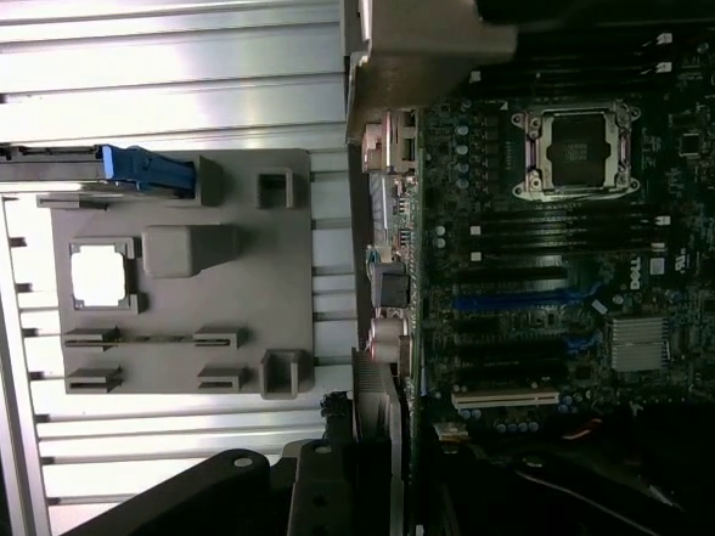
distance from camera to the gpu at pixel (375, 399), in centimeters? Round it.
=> Depth: 14 cm.
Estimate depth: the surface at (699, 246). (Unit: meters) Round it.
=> The surface at (699, 246) sits about 0.39 m away.
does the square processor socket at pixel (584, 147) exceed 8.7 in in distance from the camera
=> yes
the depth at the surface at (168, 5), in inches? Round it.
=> It's about 15 in away.
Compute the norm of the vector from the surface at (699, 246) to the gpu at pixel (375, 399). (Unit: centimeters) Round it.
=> Around 38 cm.
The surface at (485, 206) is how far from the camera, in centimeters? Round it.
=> I'd say 39 cm.
